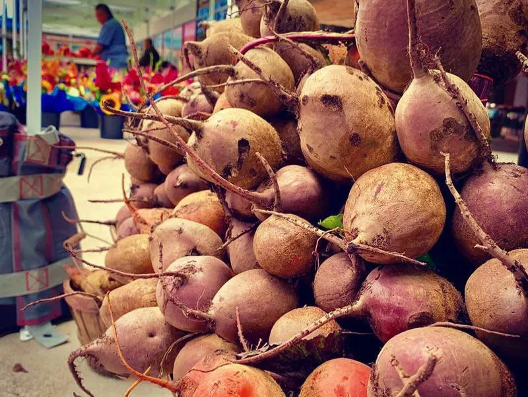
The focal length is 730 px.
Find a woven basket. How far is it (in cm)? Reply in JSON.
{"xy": [84, 316], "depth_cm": 169.5}
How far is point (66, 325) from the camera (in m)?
2.08
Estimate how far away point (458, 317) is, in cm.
114.9
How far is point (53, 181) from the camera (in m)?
2.05
